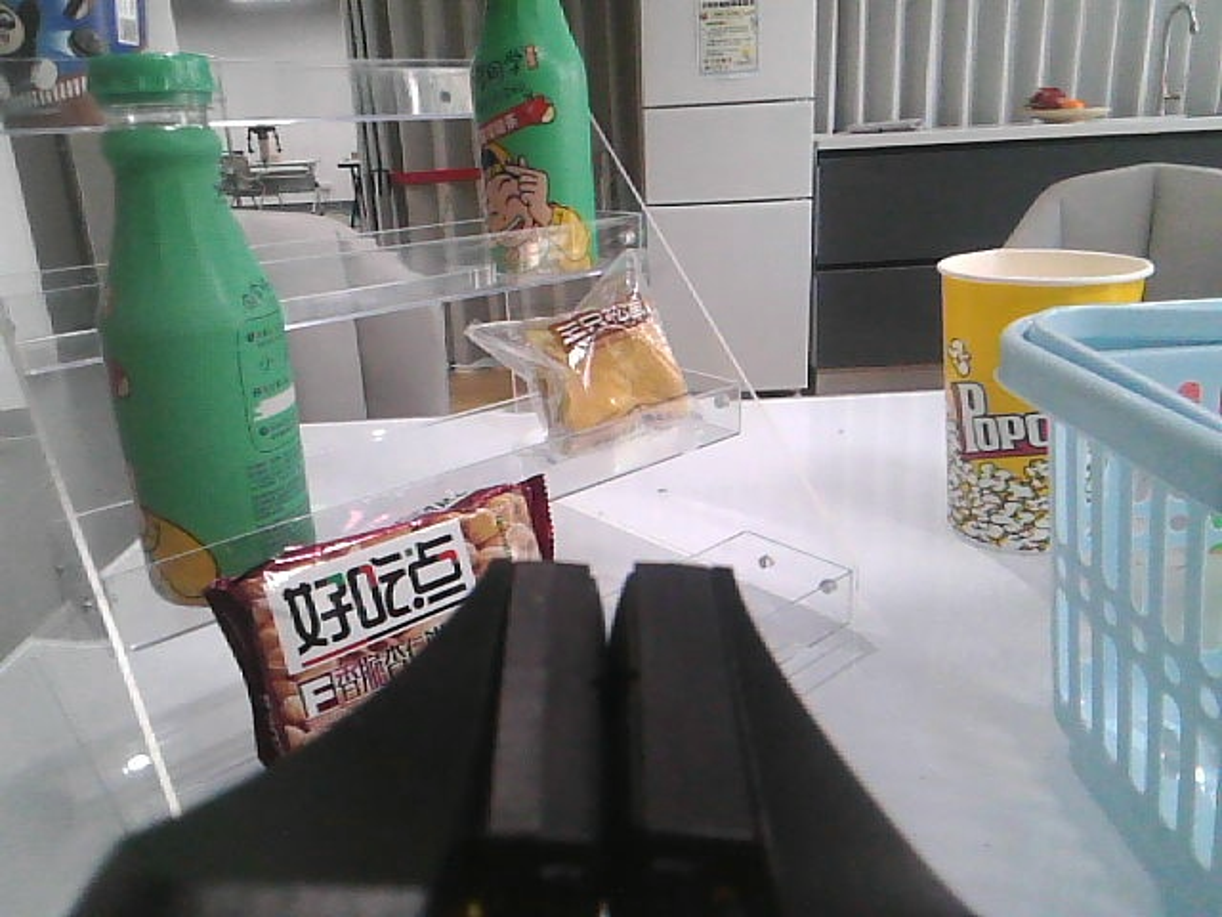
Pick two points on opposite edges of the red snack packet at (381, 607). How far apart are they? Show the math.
Physical span: about 13.6 cm
Opposite edges: (243, 673), (550, 528)
Span in the image = sqrt((550 - 243)^2 + (673 - 528)^2) = 340 px
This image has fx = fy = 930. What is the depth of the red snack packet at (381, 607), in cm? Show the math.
Distance from the camera = focal length * physical span / span in the image = 930 * 13.6 / 340 = 37.2 cm
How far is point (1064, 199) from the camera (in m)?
1.71
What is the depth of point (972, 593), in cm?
55.2
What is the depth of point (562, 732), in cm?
8.2
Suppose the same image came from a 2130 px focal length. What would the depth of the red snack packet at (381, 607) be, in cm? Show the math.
Distance from the camera = focal length * physical span / span in the image = 2130 * 13.6 / 340 = 85.2 cm
